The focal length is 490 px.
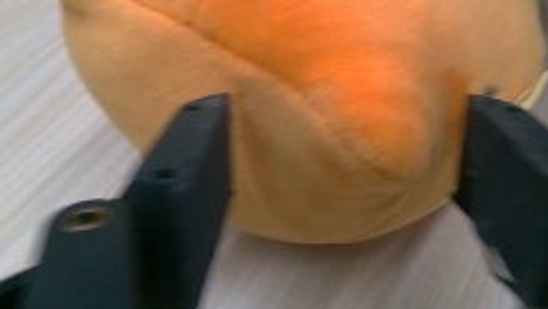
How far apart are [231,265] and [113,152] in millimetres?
73

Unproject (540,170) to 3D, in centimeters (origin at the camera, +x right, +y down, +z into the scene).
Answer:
(3.8, 0.2, 6.7)

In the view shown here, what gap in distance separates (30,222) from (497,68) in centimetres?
16.7

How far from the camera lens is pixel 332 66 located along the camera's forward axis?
91 mm

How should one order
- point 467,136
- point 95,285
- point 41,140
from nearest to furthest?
point 95,285
point 467,136
point 41,140

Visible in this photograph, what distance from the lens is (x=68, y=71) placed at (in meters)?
0.240

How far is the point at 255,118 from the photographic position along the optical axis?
97 mm

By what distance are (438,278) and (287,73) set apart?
9.1cm

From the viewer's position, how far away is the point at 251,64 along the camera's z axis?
0.093 meters

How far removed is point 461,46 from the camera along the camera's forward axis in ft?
0.323

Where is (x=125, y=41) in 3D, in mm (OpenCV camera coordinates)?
(-30, -23, 100)

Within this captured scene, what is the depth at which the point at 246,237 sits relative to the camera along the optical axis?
0.169m

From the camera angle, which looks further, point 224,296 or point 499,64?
point 224,296

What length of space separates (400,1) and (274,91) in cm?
3.9

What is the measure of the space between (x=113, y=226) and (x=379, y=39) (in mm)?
67

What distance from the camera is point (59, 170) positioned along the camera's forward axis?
0.660ft

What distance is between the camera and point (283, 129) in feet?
0.305

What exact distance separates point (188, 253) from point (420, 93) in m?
0.051

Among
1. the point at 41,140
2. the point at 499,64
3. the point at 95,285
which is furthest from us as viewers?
the point at 41,140

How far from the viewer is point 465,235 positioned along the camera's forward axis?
0.156 m

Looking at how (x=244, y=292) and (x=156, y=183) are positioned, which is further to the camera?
(x=244, y=292)

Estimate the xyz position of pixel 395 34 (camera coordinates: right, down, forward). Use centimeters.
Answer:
(2.7, -2.6, 10.3)

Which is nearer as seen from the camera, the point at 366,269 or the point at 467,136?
the point at 467,136
